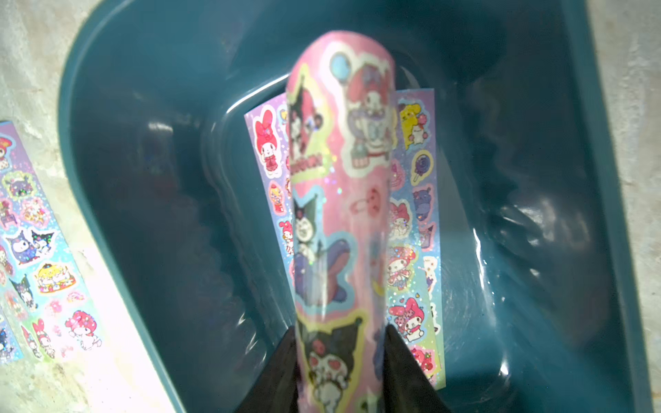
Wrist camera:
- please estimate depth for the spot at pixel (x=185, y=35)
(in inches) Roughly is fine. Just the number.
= 3
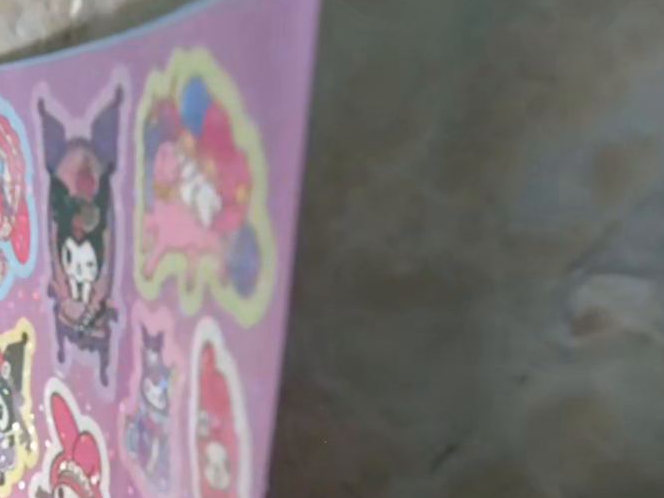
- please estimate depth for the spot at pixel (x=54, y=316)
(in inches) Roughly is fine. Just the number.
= 3
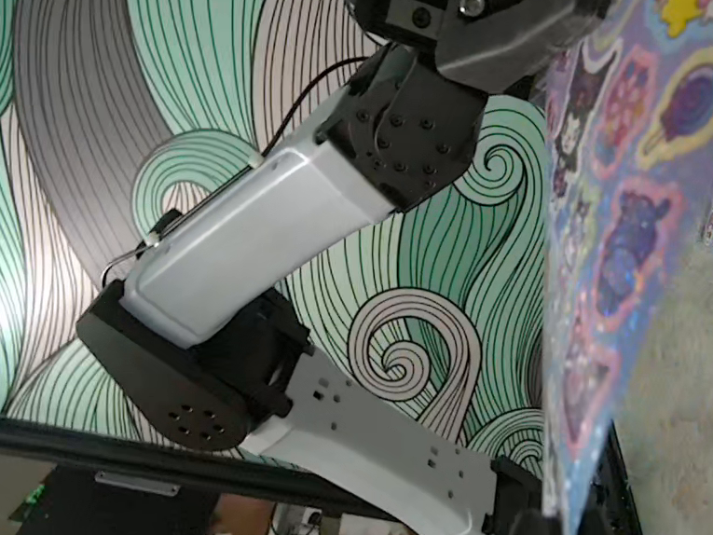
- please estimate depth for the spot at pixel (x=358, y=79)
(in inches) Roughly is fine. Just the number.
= 13
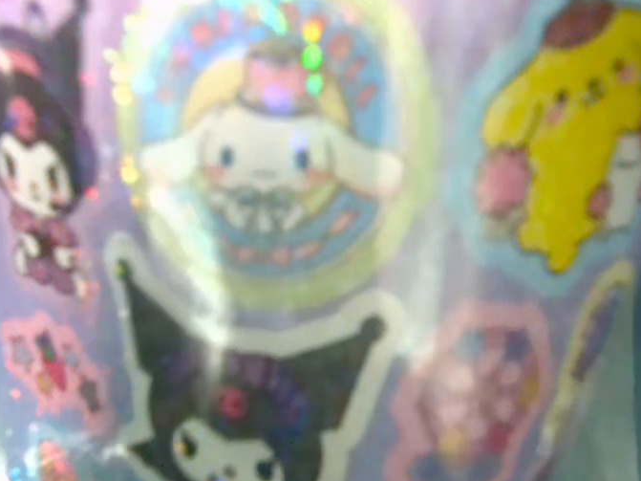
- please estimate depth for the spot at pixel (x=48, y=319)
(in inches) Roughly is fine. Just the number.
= 3
